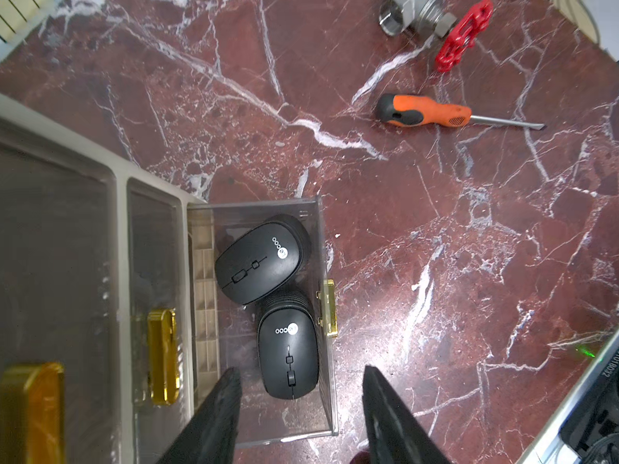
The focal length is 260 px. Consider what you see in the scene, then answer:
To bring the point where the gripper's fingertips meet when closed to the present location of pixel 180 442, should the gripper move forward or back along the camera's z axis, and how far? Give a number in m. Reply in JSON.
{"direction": "back", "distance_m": 0.034}

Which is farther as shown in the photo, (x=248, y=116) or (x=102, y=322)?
(x=248, y=116)

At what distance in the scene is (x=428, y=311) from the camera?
29.3 cm

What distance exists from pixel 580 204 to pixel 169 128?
47.8 centimetres

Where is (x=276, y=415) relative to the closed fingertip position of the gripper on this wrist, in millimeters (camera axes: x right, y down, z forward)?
(-33, 134, 182)

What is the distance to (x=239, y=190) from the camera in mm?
289

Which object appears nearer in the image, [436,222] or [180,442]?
[180,442]

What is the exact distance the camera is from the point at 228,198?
0.945 feet

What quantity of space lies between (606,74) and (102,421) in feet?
1.821

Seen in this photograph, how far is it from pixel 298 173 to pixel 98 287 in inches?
8.57

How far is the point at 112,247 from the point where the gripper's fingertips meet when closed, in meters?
0.102

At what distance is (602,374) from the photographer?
0.295m

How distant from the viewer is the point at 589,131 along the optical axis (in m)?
0.317

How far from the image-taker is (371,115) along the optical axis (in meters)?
0.303

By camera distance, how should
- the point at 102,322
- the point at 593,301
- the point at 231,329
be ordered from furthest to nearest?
the point at 593,301 > the point at 231,329 > the point at 102,322

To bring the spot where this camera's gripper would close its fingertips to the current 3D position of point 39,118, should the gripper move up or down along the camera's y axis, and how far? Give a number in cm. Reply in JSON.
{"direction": "up", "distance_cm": 8.9}

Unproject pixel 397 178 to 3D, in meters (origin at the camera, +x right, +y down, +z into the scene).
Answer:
(0.099, -0.058, 0.300)

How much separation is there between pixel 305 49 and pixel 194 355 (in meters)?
0.346

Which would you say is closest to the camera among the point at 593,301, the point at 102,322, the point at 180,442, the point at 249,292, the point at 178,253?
the point at 180,442

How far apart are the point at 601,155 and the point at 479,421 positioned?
320 millimetres

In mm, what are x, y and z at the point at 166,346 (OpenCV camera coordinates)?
(-82, 61, 146)

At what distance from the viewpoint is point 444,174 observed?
0.997 ft

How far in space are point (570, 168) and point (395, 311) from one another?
26.0 centimetres

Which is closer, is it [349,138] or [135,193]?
[135,193]

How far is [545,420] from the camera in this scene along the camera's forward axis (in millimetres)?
293

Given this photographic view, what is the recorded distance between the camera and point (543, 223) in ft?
1.008

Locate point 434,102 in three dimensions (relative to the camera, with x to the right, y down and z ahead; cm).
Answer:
(13.3, -13.1, 28.3)
